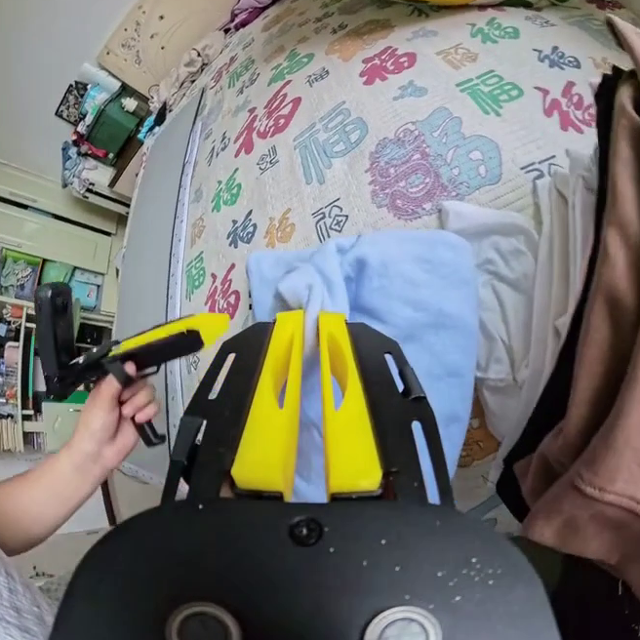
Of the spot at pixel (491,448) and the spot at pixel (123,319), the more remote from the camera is the spot at pixel (123,319).
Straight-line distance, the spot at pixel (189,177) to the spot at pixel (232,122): 25.3 cm.
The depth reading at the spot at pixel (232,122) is 78.4 cm.
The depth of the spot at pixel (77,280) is 240.8 cm.
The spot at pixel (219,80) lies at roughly 101.2 cm from the camera.
